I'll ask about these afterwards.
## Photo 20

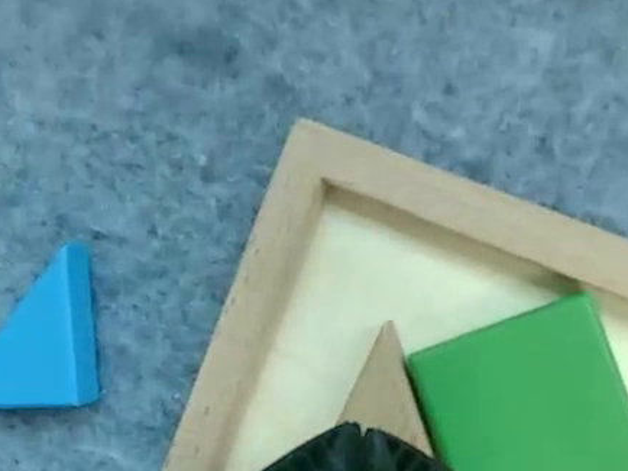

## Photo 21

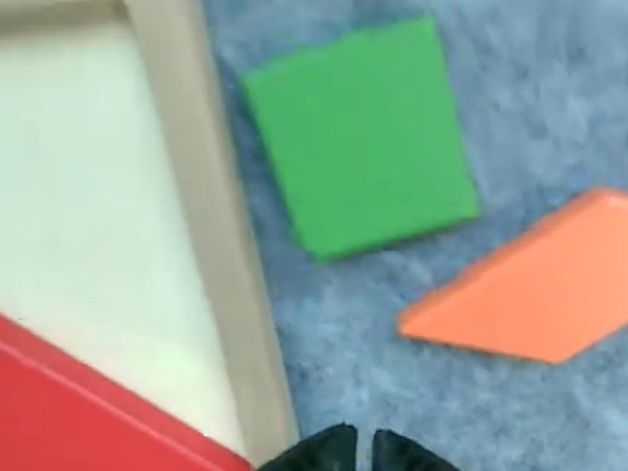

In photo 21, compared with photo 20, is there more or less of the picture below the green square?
more
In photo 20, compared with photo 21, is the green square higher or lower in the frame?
lower
